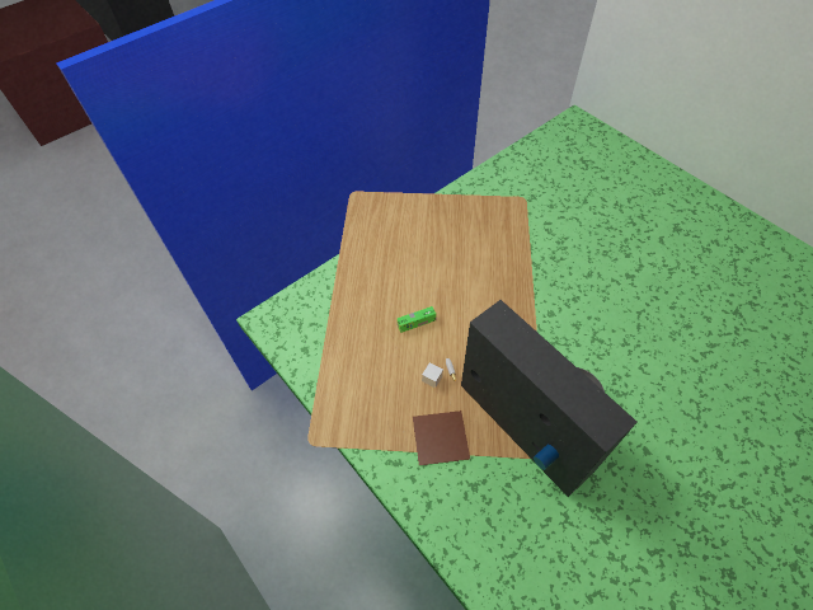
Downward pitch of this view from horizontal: 56 degrees
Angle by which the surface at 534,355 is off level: 0 degrees
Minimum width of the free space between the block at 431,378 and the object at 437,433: 4.2 centimeters
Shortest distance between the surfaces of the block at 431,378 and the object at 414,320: 8.0 centimeters
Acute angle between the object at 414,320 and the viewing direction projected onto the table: 70 degrees
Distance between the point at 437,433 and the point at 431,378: 8.4 centimeters
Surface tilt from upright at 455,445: 90 degrees
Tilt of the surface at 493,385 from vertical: 0 degrees
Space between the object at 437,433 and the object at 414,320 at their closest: 14.8 centimeters
